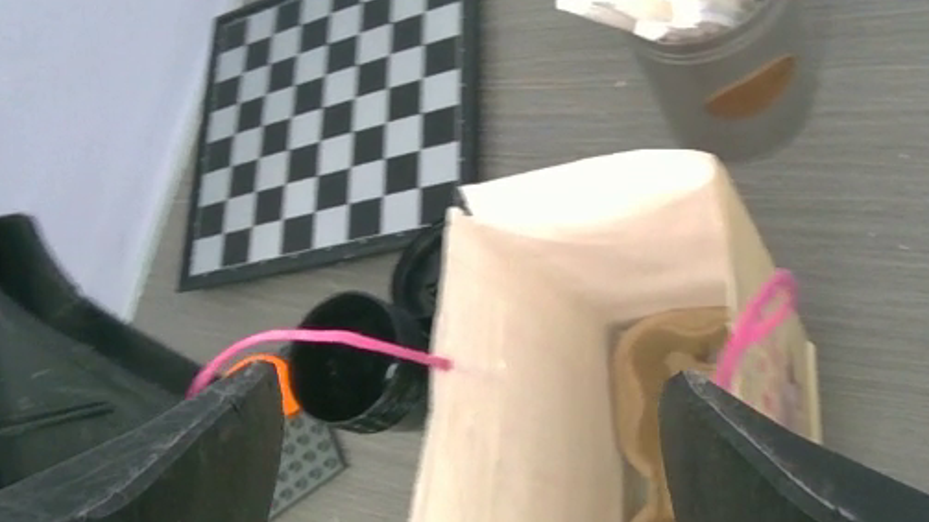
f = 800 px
Prompt: Along the gripper's pointing direction, would the black coffee cup at (361, 379) lie beyond a 10 centimeters advance? (Y/N)
Response: Y.

Prompt: Quick one: lateral offset from the jaws to the black coffee cup at (361, 379) in centimetres? Reply in plain English.
Response: Best guess: 8.4 centimeters to the left.

